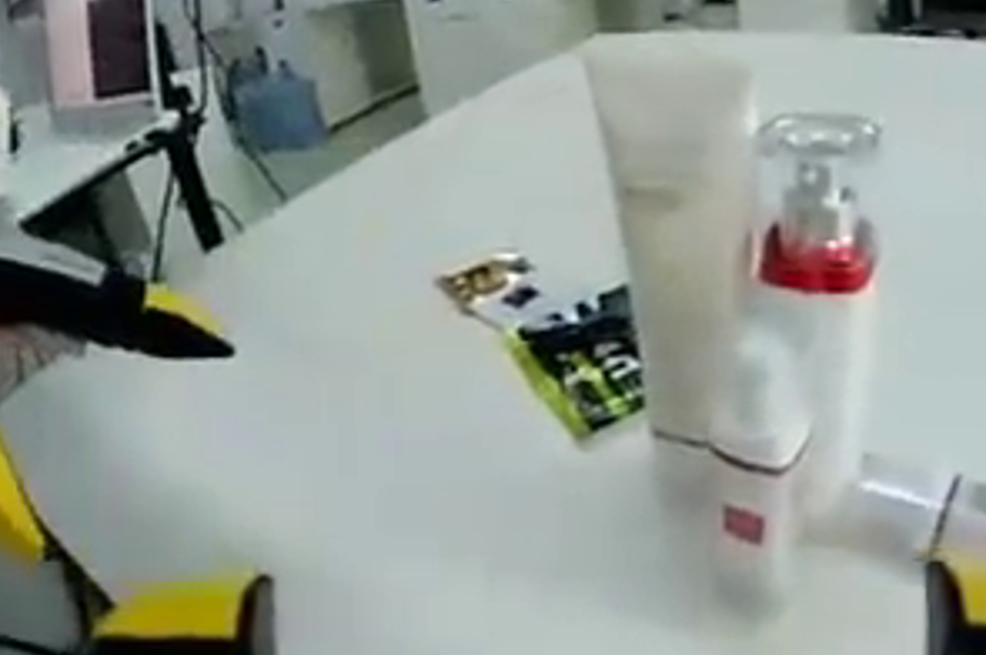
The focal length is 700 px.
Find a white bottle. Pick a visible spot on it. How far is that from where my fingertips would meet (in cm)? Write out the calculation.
Where the fingertips would meet: at (658, 550), depth: about 12.8 cm
White bottle: at (757, 426), depth: about 20.0 cm
Ahead = object depth - fingertip depth = 20.0 - 12.8 = 7.2 cm
Right of the fingertips: about 3.5 cm
Down from the fingertips: about -0.8 cm
Distance = sqrt(ahead^2 + right^2 + down^2) = sqrt(7.2^2 + 3.5^2 + (-0.8)^2) = 8.0 cm
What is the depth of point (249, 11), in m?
3.568
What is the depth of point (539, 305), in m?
0.454
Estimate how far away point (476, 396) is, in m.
0.381
